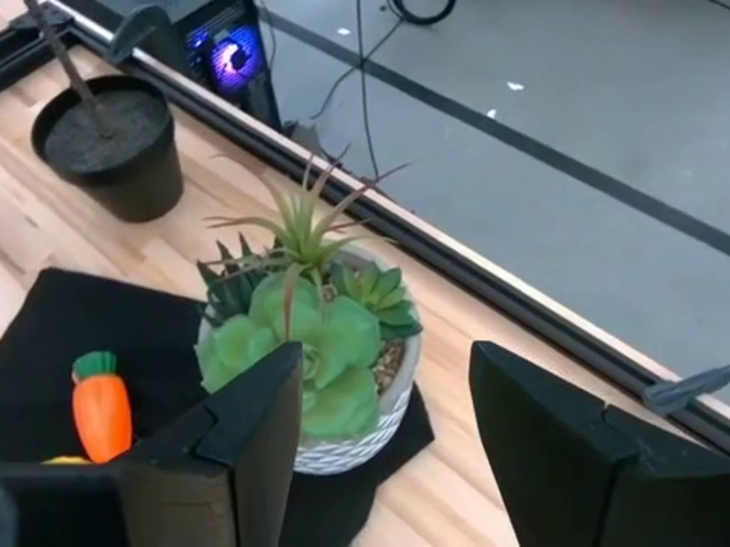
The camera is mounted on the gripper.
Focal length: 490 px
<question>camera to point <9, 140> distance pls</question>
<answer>That's 56.3 cm.</answer>
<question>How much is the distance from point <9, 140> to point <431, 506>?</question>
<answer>Roughly 60.5 cm.</answer>
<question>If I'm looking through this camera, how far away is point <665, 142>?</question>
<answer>That's 173.4 cm.</answer>
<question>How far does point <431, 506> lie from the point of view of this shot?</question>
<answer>Roughly 36.6 cm from the viewpoint.</answer>
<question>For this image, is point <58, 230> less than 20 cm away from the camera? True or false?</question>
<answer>False.</answer>
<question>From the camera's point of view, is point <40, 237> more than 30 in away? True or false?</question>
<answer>False.</answer>
